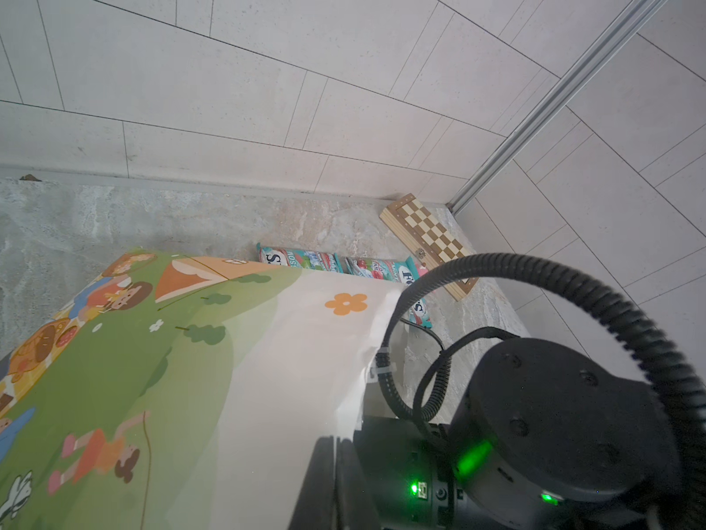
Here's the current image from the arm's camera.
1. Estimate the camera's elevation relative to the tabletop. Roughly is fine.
365 millimetres
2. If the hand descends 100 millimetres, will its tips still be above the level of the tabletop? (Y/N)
Y
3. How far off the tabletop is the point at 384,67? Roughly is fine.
227 millimetres
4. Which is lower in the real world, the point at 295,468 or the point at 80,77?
the point at 80,77
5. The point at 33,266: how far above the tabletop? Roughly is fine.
0 millimetres
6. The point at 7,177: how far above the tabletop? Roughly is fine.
0 millimetres
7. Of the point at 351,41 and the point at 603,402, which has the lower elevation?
the point at 351,41
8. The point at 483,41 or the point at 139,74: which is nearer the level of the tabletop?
the point at 139,74
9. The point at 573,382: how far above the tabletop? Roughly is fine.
294 millimetres
